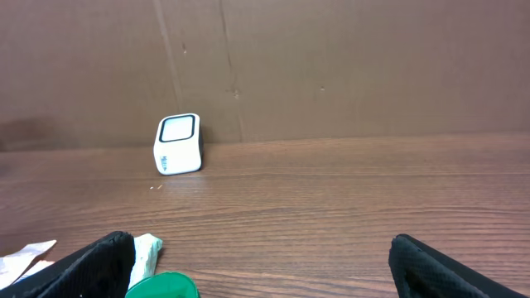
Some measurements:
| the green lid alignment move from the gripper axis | left 0.071m, down 0.110m |
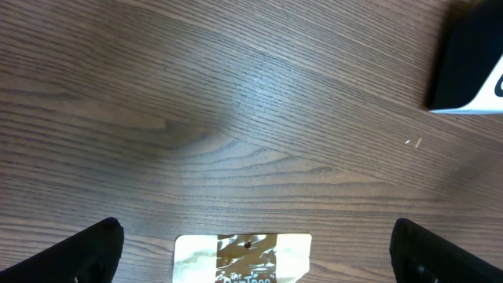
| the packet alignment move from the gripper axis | right 0.003m, down 0.181m |
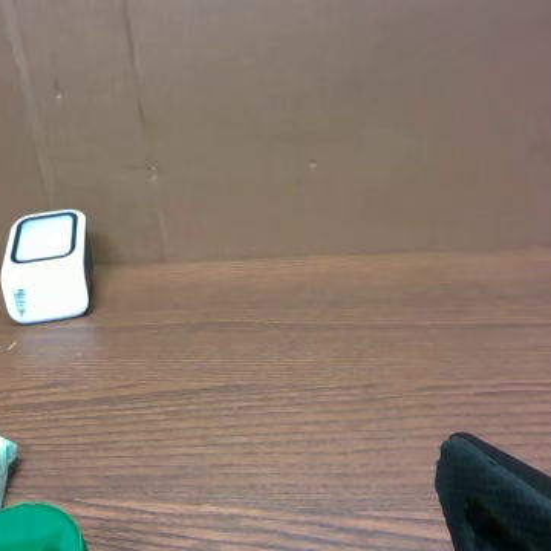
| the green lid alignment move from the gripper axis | left 0.071m, down 0.110m |
